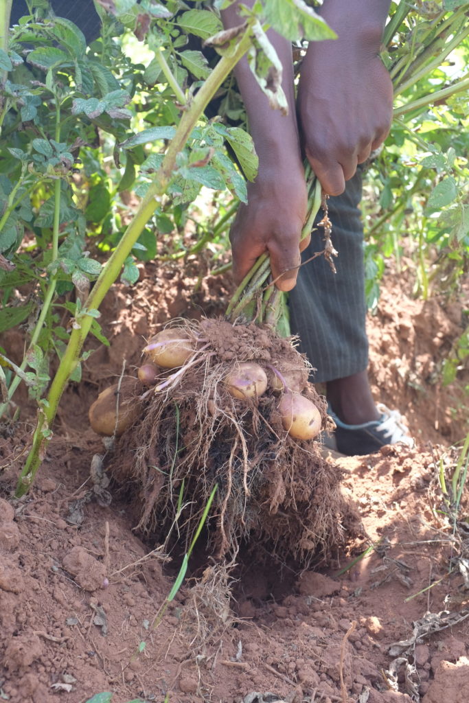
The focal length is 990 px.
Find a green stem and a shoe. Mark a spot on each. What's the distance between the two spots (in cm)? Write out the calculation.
Green stem: at (121, 257), depth ~ 111.3 cm
Shoe: at (369, 434), depth ~ 157.4 cm
Difference in the image plane ~ 41.5 cm
Depth difference = 157.4 - 111.3 = 46.1 cm
Distance = sqrt(difference in the image plane**2 + depth difference**2) = sqrt(41.5**2 + 46.1**2) = 62.0 cm
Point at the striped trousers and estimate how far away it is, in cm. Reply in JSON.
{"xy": [333, 293], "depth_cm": 152.6}
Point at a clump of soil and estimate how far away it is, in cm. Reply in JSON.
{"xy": [231, 452], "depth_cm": 117.7}
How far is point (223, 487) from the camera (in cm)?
120.3
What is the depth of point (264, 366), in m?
1.218
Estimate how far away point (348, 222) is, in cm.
152.5
